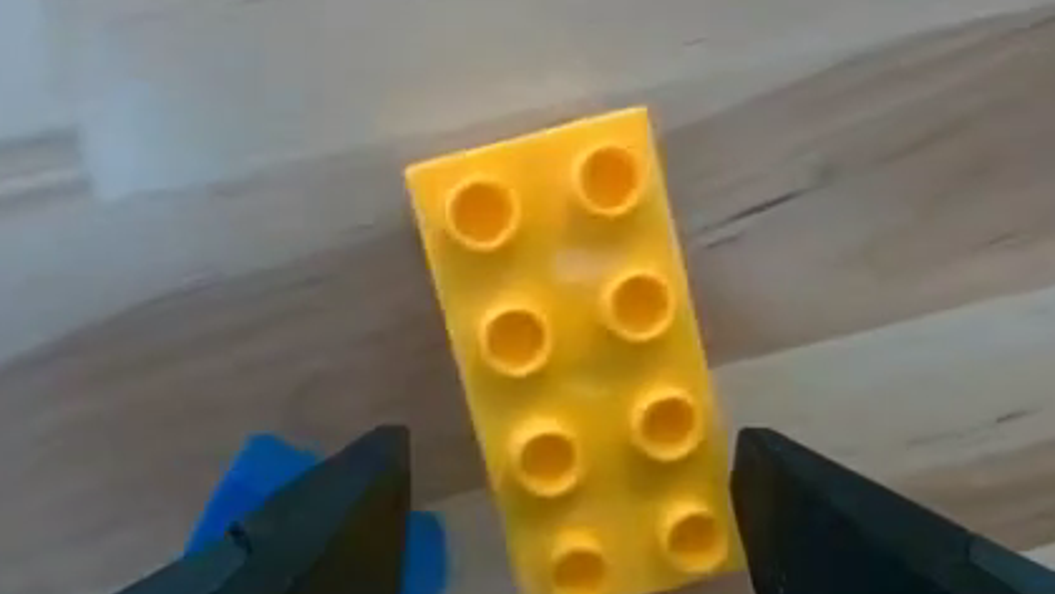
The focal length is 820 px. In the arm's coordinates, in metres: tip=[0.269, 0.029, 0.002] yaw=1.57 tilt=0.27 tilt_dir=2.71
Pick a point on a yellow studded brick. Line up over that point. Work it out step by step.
Yellow studded brick: at (575, 363)
Going straight down, the gripper lands at: (587, 469)
Offset right in the image ≈ -0.002 m
Offset up in the image ≈ 0.015 m
Image right, in the arm's axes = (cos(yaw), sin(yaw)) = (cos(1.57), sin(1.57)) = (0.001, 1.000)
Image up, in the arm's axes = (-sin(yaw), cos(yaw)) = (-1.000, 0.001)
Move = offset right × image right + offset up × image up = -0.002 × (0.001, 1.000) + 0.015 × (-1.000, 0.001) = (-0.015, -0.002) m
New position = tip + move = (0.269, 0.029) + (-0.015, -0.002) = (0.254, 0.027) m
Distance to move = √((-0.015)² + (-0.002)²) = 0.015 m
Lined up already (within 0.02 m)? 0.015 < 0.02, so yes
